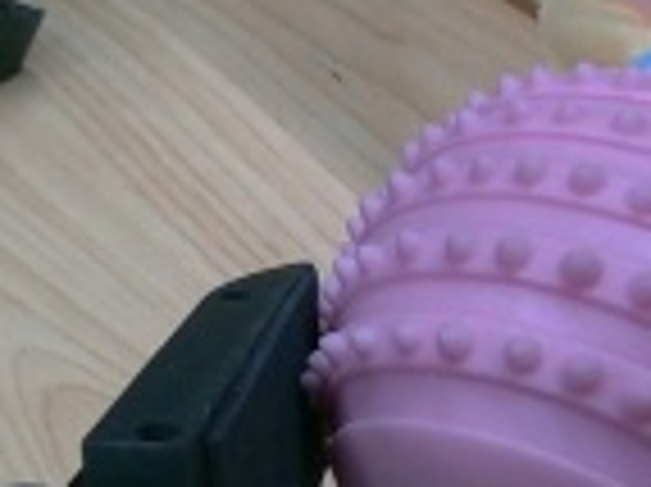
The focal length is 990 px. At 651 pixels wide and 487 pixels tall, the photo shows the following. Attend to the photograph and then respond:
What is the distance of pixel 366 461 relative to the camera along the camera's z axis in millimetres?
86

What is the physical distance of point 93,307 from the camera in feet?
0.800

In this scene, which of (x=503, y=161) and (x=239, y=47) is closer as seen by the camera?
(x=503, y=161)

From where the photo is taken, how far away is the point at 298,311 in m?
0.096

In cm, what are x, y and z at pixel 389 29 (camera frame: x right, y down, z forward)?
(1.9, -6.1, 28.8)

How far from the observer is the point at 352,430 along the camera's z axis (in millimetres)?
87

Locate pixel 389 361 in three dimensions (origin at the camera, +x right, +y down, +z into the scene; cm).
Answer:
(0.6, 1.0, 8.4)

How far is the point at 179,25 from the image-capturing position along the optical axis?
307 millimetres

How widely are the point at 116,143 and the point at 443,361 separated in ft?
0.696

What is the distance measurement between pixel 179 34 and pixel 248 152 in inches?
2.25

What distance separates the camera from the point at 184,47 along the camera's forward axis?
300mm

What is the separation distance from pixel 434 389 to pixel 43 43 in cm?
25.8

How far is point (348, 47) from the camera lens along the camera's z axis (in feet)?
0.937

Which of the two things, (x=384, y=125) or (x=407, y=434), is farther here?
(x=384, y=125)

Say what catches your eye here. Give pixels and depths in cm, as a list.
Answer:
- pink knobbed ball [612, 357]: 7.4 cm

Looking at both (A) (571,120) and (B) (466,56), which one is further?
(B) (466,56)

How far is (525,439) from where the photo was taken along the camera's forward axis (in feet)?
0.247

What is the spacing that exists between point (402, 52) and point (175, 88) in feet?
0.209
